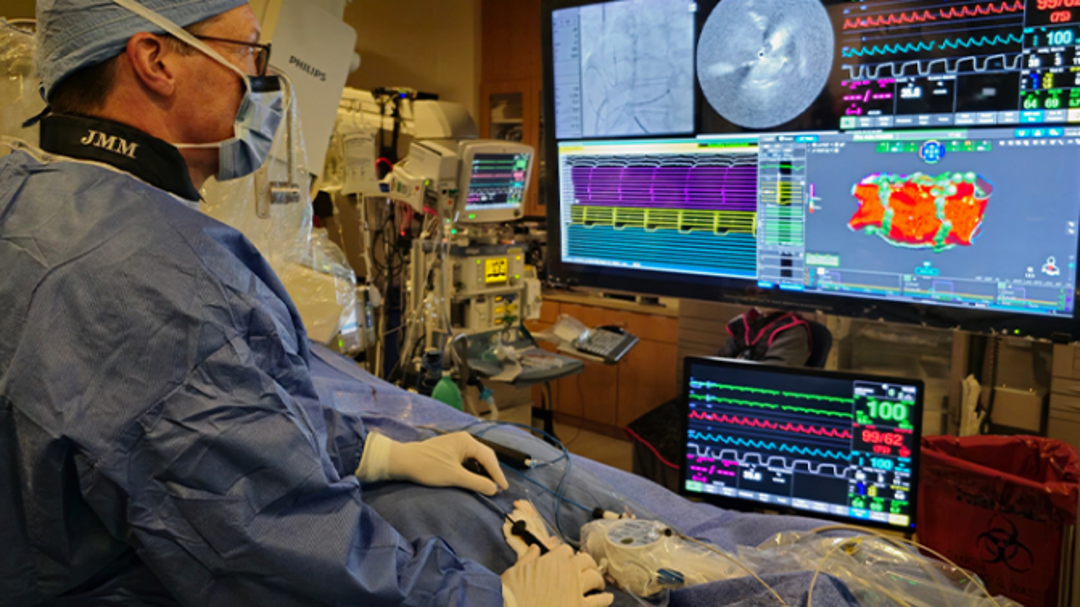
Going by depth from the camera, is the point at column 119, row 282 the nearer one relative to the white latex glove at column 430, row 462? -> yes
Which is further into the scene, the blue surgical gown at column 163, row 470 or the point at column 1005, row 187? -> the point at column 1005, row 187
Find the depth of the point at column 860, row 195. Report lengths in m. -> approximately 1.174 meters
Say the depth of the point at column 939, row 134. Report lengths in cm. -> approximately 110.5 centimeters
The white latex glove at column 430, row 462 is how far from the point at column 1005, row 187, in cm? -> approximately 79.3 centimeters
